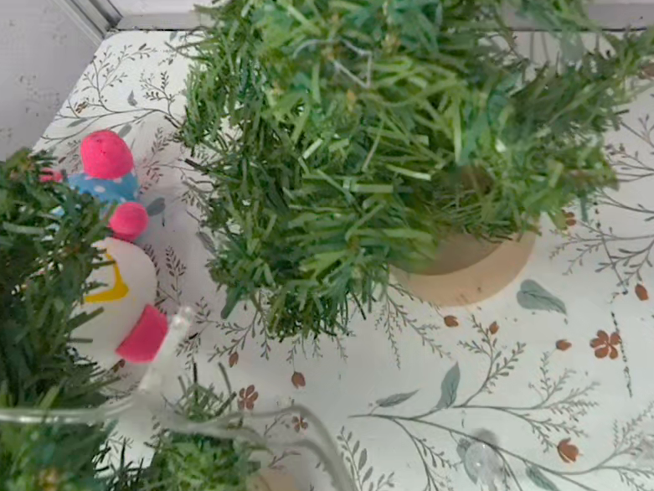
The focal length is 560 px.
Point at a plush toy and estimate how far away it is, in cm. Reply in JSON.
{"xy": [126, 329], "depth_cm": 40.7}
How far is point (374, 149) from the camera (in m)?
0.178
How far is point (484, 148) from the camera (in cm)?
17.6
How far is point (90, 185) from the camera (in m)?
0.474
